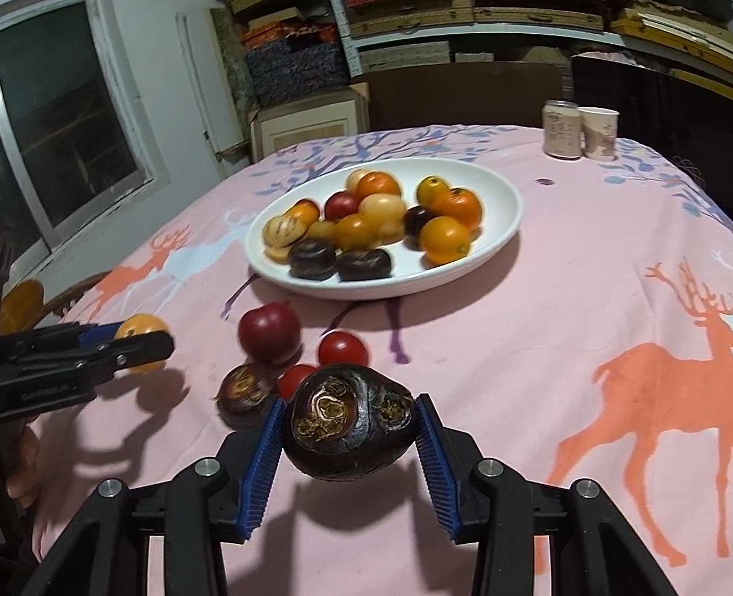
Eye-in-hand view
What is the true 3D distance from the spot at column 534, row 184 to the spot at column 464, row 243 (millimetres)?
About 226 millimetres.
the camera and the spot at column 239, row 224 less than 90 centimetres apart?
Yes.
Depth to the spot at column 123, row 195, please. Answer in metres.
About 1.150 metres.
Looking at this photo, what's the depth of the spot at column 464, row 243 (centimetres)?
About 23.3 centimetres.
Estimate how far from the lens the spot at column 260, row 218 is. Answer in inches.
About 13.2 inches.
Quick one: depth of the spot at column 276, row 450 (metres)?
About 0.097 metres.
